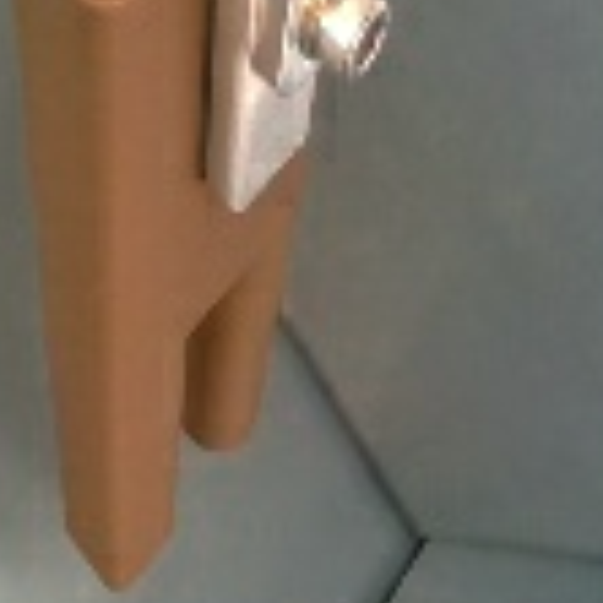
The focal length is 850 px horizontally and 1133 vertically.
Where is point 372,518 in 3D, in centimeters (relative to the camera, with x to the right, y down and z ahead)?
(3.2, 7.7, 41.9)

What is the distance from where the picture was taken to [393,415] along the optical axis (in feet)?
1.337

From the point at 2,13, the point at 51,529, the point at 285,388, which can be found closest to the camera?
the point at 51,529

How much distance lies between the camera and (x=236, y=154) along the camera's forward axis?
0.139 meters

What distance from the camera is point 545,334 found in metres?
0.389

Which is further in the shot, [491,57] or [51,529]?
[491,57]

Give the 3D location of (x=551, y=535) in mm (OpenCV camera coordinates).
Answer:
(110, 78, 410)

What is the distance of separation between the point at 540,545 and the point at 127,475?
0.872ft

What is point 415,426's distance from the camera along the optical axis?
408 millimetres

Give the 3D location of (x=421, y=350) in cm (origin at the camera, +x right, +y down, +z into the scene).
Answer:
(5.2, 1.6, 39.9)

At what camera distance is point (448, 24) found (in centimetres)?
36.4

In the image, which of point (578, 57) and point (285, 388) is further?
point (285, 388)

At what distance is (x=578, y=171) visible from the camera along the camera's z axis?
1.216ft

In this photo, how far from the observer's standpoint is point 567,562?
411mm

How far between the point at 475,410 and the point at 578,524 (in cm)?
5.9

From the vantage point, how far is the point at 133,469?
19.7 centimetres

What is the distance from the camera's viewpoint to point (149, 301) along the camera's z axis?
6.43 inches

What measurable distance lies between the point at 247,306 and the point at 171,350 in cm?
3.3

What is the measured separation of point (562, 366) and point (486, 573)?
8.0cm

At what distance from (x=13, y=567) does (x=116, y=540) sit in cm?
14.0

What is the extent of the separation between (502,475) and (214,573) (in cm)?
13.5

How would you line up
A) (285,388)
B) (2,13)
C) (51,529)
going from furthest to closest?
(285,388)
(2,13)
(51,529)
